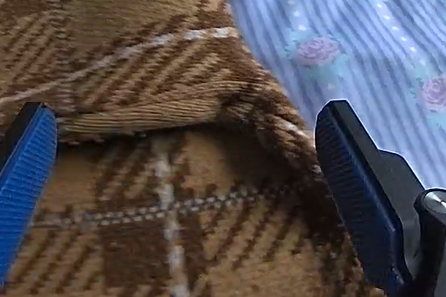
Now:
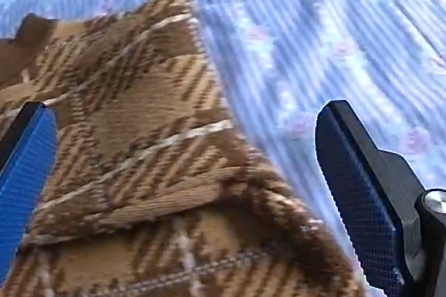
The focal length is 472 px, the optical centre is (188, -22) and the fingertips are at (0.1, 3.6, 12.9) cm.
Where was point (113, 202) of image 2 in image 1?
[83, 105]
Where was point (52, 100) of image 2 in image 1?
out of view
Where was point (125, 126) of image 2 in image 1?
[107, 18]
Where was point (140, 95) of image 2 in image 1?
out of view
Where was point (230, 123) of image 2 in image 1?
[236, 32]
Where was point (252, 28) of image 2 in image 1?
out of view
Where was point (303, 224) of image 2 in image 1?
[314, 164]
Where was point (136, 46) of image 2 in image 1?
out of view
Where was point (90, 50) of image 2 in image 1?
out of view
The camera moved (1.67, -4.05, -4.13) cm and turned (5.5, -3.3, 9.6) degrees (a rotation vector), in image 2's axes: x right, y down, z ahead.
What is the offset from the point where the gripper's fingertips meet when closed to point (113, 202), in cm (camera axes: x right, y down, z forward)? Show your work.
Match in image 1: (83, 105)
Lens distortion: too large to triangulate
Depth by eye: about 22.5 cm
Right of the camera: about -3.9 cm
Down from the camera: about 11.7 cm
From the fingertips = (right, down, depth) - fingertips = (-3.9, 11.7, 22.5) - (0.1, 3.6, 12.9) = (-4.0, 8.1, 9.6) cm
Between the fingers? no
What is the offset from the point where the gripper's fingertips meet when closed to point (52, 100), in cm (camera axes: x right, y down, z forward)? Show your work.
Match in image 1: out of view, so can't triangulate
Depth by eye: about 30.3 cm
Right of the camera: about -9.2 cm
Down from the camera: about 8.2 cm
From the fingertips = (right, down, depth) - fingertips = (-9.2, 8.2, 30.3) - (0.1, 3.6, 12.9) = (-9.3, 4.6, 17.4) cm
Between the fingers? no
